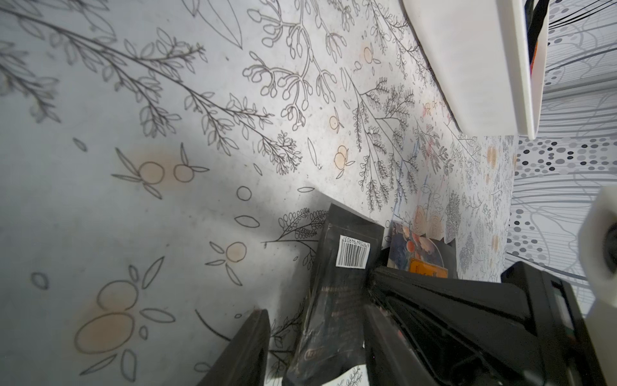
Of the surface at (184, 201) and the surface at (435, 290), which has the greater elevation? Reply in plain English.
The surface at (435, 290) is higher.
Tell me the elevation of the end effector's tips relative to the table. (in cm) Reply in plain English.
The tips are 1.8 centimeters up.
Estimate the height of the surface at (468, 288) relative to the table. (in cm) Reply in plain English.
Its height is 5.5 centimeters.
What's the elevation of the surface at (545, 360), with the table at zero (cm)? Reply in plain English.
Its height is 8.6 centimeters.
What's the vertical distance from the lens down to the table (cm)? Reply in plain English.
It's 8.7 centimeters up.
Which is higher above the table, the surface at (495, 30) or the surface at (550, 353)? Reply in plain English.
It's the surface at (550, 353).
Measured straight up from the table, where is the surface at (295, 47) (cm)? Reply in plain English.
Its height is 0.0 centimeters.
